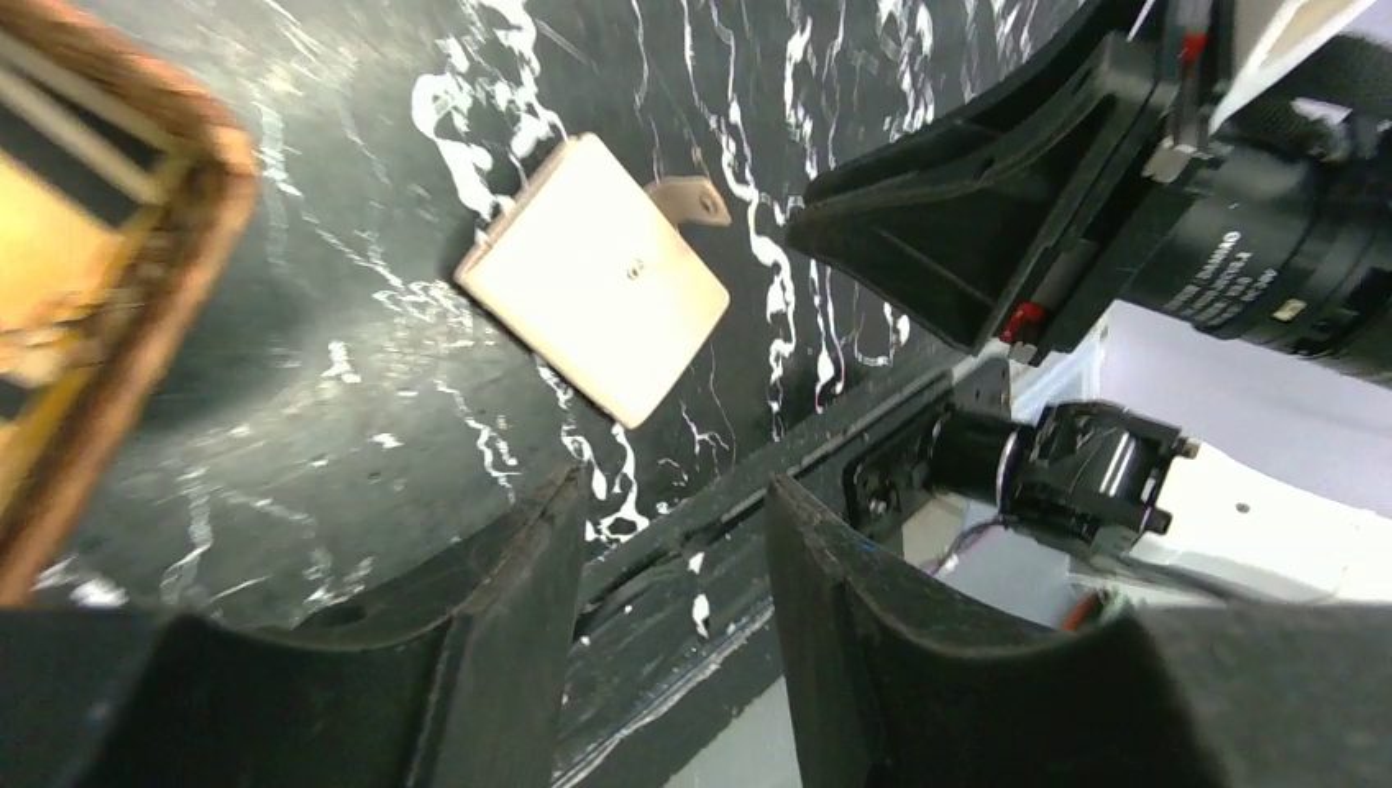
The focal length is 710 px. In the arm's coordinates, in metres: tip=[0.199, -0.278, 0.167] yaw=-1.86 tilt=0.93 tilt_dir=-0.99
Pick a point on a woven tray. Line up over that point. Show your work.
Woven tray: at (164, 312)
Going straight down, the gripper lands at: (404, 378)
Offset right in the picture ≈ -0.076 m
Offset up in the picture ≈ 0.035 m
Picture right, in the arm's axes = (cos(yaw), sin(yaw)) = (cos(-1.86), sin(-1.86)) = (-0.285, -0.958)
Picture up, in the arm's axes = (-sin(yaw), cos(yaw)) = (0.958, -0.285)
Move = offset right · picture right + offset up · picture up = -0.076 · (-0.285, -0.958) + 0.035 · (0.958, -0.285) = (0.055, 0.063) m
New position = tip + move = (0.199, -0.278) + (0.055, 0.063) = (0.254, -0.215) m
Distance to move = √(0.055² + 0.063²) = 0.084 m
Lined up before the move (within 0.02 m)? 0.084 ≥ 0.02, so no
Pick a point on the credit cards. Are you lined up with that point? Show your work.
Credit cards: at (33, 247)
Going straight down, the gripper lands at: (404, 378)
Offset right in the picture ≈ -0.097 m
Offset up in the picture ≈ 0.049 m
Picture right, in the arm's axes = (cos(yaw), sin(yaw)) = (cos(-1.86), sin(-1.86)) = (-0.285, -0.958)
Picture up, in the arm's axes = (-sin(yaw), cos(yaw)) = (0.958, -0.285)
Move = offset right · picture right + offset up · picture up = -0.097 · (-0.285, -0.958) + 0.049 · (0.958, -0.285) = (0.075, 0.079) m
New position = tip + move = (0.199, -0.278) + (0.075, 0.079) = (0.274, -0.199) m
Distance to move = √(0.075² + 0.079²) = 0.109 m
Lined up (within 0.02 m)? 0.109 ≥ 0.02, so no
